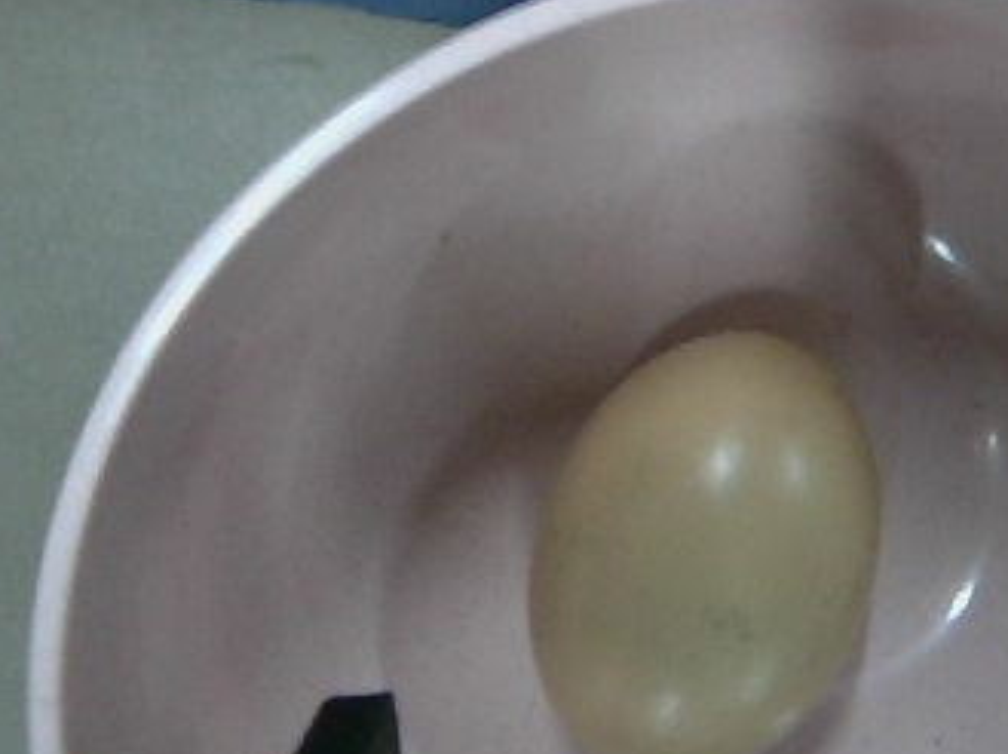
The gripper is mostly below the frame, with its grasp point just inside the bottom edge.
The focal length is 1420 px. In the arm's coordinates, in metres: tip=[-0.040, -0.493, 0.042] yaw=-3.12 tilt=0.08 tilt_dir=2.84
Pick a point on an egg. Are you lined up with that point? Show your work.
Egg: at (700, 577)
Going straight down, the gripper lands at: (813, 694)
Error right in the image ~ -0.013 m
Error up in the image ~ 0.016 m
Image right, in the arm's axes = (cos(yaw), sin(yaw)) = (cos(-3.12), sin(-3.12)) = (-1.000, -0.022)
Image up, in the arm's axes = (-sin(yaw), cos(yaw)) = (0.022, -1.000)
Move = error right * image right + error up * image up = -0.013 * (-1.000, -0.022) + 0.016 * (0.022, -1.000) = (0.013, -0.016) m
Target = tip + move = (-0.040, -0.493) + (0.013, -0.016) = (-0.027, -0.509) m
Length of the move = sqrt(0.013**2 + (-0.016)**2) = 0.021 m
Lined up (within 0.02 m)? 0.021 >= 0.02, so no
